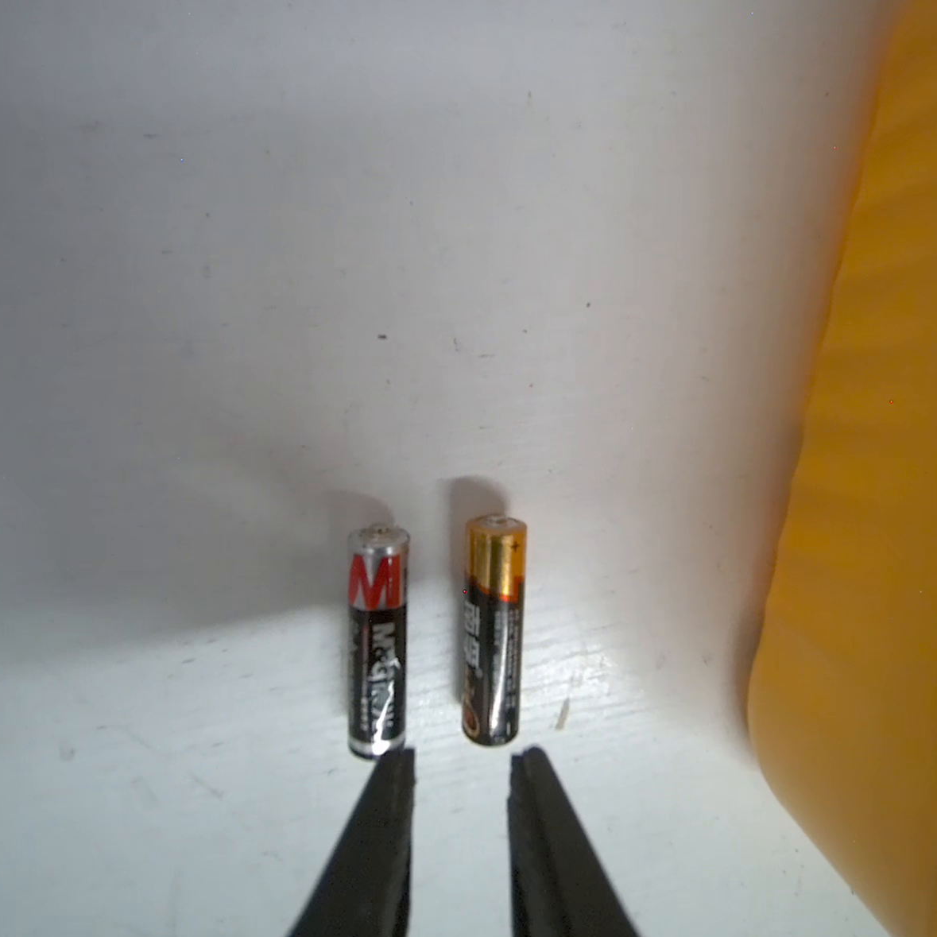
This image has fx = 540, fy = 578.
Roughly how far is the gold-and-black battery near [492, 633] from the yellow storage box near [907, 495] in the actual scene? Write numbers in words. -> Three inches
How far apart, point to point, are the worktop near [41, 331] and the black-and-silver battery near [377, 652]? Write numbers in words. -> Four inches
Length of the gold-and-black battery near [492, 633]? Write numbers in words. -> Two inches
